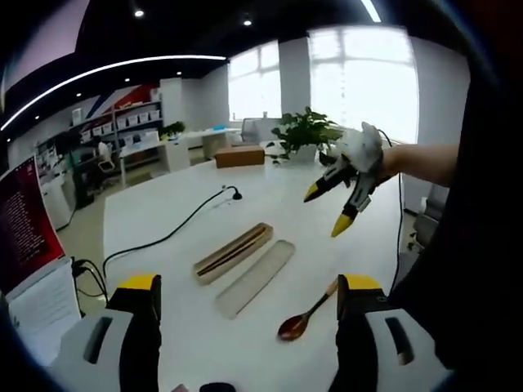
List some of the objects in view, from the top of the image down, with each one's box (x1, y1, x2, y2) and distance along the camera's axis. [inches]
1. green potted plant: [267, 107, 342, 163], 39.7 in
2. office chair: [232, 118, 280, 146], 116.3 in
3. green potted plant: [159, 121, 186, 140], 115.4 in
4. white desk: [180, 128, 241, 159], 129.5 in
5. white desk: [119, 140, 190, 188], 105.2 in
6. brown cardboard box: [215, 145, 265, 168], 40.4 in
7. white desk: [104, 159, 445, 392], 31.0 in
8. brown wooden spoon: [278, 278, 337, 341], 8.8 in

